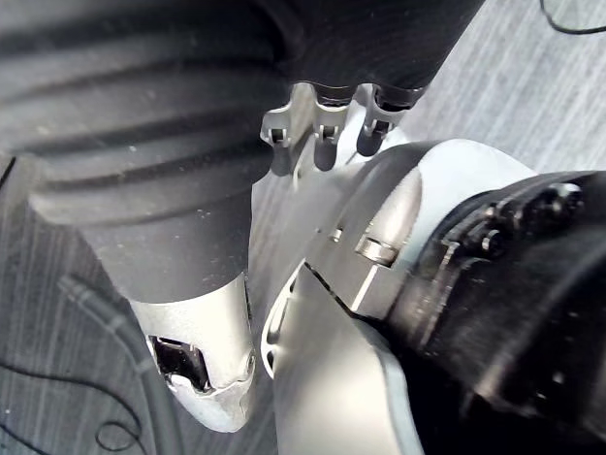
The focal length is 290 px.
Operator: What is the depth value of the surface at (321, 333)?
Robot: Around 11.4 cm.
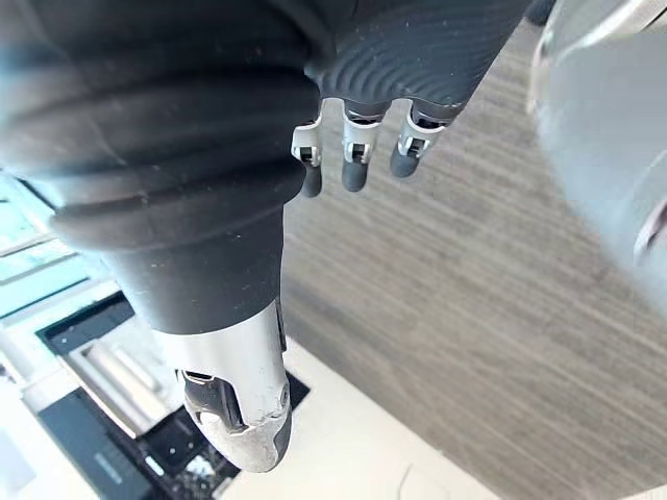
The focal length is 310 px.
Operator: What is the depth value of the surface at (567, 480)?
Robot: Around 78.5 cm.
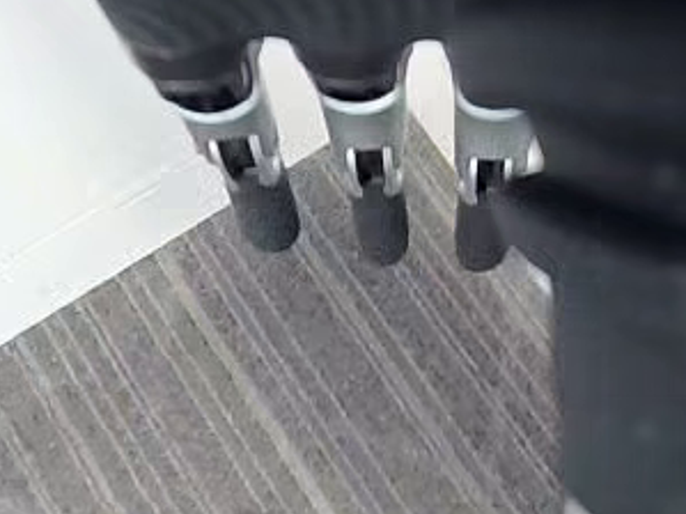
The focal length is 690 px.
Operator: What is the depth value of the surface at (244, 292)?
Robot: Around 62.6 cm.
